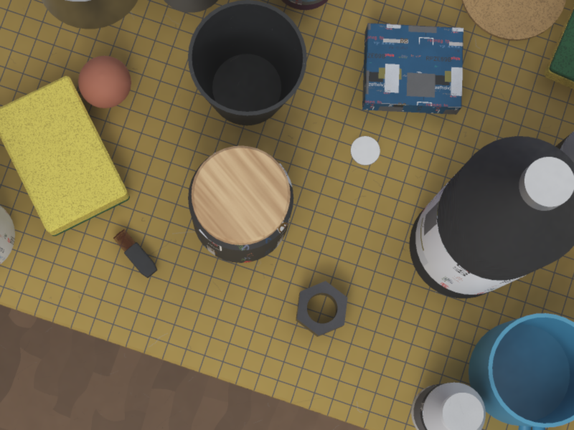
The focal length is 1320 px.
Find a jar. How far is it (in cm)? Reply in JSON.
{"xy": [240, 203], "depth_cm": 97.2}
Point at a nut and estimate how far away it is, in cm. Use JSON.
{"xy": [329, 293], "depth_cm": 105.7}
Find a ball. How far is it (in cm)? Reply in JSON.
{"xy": [104, 82], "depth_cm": 105.4}
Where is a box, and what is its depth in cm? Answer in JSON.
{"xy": [412, 69], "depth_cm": 107.9}
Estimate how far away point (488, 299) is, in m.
1.081
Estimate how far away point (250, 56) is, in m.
1.100
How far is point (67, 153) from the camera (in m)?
1.056
